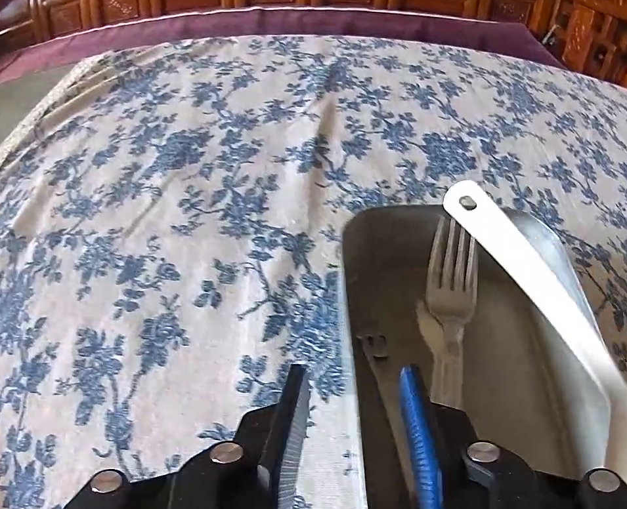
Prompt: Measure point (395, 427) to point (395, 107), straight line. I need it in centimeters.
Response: Measured point to point, point (395, 427) and point (395, 107) are 30.5 centimeters apart.

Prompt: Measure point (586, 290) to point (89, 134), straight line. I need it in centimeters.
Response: Measured point to point, point (586, 290) and point (89, 134) are 46.5 centimeters apart.

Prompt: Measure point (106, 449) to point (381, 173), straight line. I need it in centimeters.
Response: Measured point to point, point (106, 449) and point (381, 173) are 26.6 centimeters apart.

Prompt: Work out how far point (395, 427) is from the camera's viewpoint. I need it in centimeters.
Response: Point (395, 427) has a depth from the camera of 18.1 centimeters.

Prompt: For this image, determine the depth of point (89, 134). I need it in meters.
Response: In this image, the depth of point (89, 134) is roughly 0.359 meters.

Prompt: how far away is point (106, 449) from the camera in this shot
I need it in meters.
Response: Point (106, 449) lies at roughly 0.173 meters from the camera.

